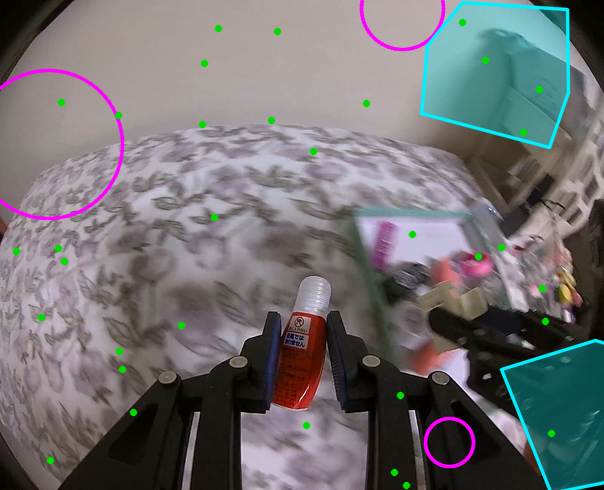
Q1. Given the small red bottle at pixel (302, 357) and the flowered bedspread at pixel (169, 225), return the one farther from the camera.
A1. The flowered bedspread.

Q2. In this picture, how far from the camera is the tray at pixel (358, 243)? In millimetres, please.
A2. 270 millimetres.

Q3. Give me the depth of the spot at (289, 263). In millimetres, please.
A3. 263 millimetres.

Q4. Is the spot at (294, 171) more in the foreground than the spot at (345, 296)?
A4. No.

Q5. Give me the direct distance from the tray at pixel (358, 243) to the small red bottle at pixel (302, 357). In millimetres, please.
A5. 193 millimetres.

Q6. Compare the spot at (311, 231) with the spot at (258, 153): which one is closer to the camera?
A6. The spot at (311, 231).

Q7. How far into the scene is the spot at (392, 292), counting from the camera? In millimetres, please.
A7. 234 millimetres.

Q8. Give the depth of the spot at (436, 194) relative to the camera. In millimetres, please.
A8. 366 millimetres.

